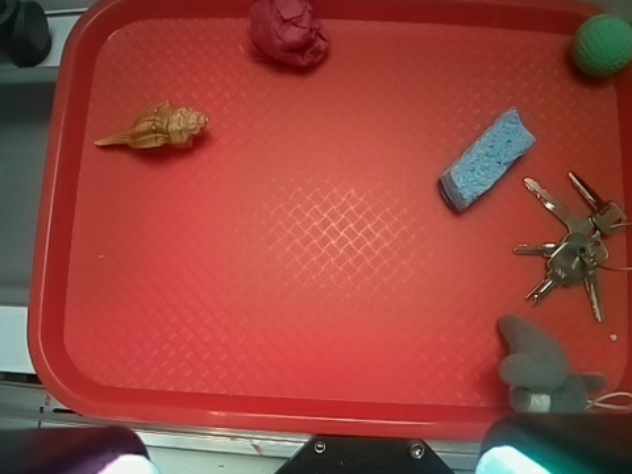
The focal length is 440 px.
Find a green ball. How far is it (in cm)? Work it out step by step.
Position in the image: (602, 44)
Edges: (604, 15), (604, 77)
Span in the image = 77 − 15 = 62 px
True span ≈ 4.3 cm
Distance = focal length × true span / span in the image = 440 × 4.3 / 62 = 30.5 cm
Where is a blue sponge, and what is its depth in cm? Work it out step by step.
Position in the image: (487, 158)
Edges: (446, 200), (523, 124)
Span in the image = √((523 − 446)² + (200 − 124)²) = 108 px
True span ≈ 7.5 cm
Distance = focal length × true span / span in the image = 440 × 7.5 / 108 = 30.6 cm
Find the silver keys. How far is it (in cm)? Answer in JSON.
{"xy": [573, 246], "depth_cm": 29.2}
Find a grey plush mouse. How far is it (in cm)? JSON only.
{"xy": [540, 364], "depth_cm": 25.1}
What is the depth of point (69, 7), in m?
0.34
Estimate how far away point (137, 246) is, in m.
0.31
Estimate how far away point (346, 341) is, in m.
0.30
